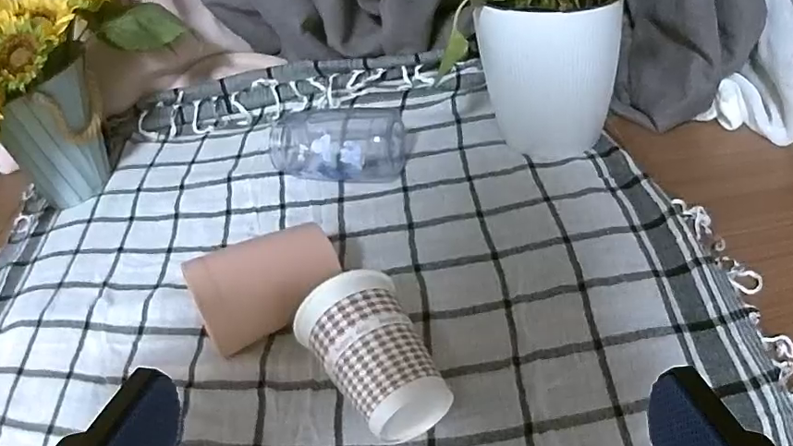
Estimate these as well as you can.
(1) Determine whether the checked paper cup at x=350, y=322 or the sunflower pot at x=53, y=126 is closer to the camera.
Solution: checked paper cup
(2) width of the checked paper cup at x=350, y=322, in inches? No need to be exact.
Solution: 2
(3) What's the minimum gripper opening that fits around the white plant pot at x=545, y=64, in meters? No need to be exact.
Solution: 0.12
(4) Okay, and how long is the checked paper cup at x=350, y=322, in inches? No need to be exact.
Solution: 4
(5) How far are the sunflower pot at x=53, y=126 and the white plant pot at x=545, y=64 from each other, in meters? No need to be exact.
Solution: 0.51
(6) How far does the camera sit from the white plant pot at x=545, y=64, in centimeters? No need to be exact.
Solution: 47
